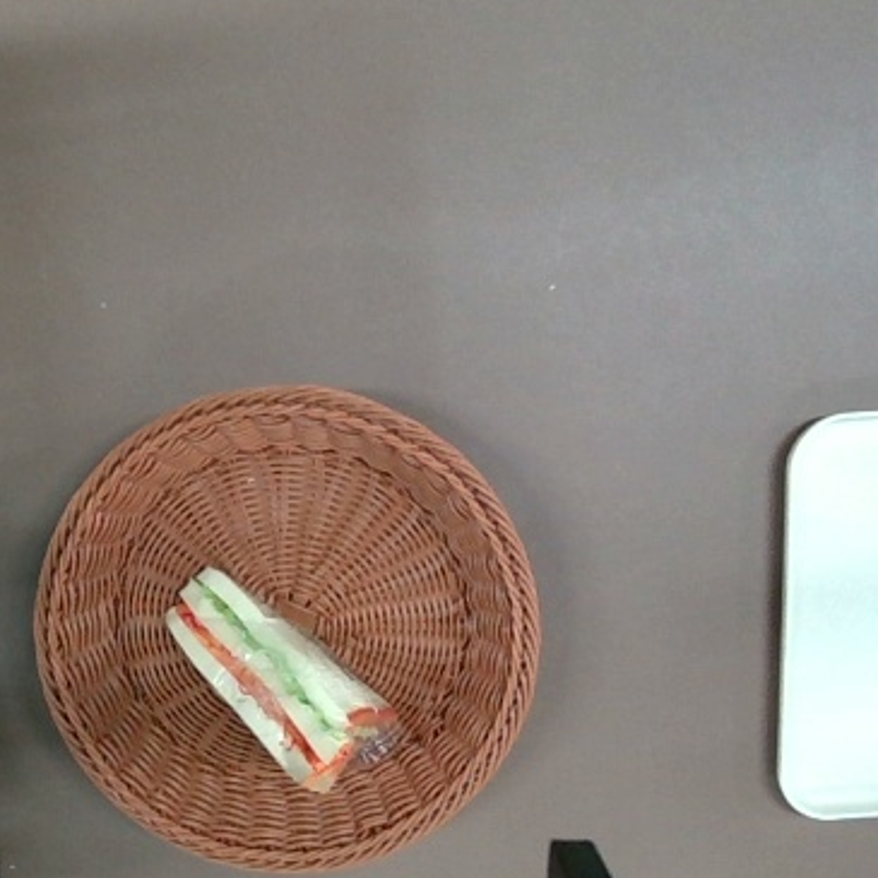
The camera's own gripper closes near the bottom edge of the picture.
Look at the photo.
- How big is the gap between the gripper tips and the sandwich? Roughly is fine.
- 35 centimeters in a straight line.
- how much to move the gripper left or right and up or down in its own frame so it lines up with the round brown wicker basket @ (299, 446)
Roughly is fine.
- The gripper should go 2 centimeters left and 5 centimeters up.
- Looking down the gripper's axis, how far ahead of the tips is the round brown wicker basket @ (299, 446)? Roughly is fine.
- Looks like 41 centimeters.
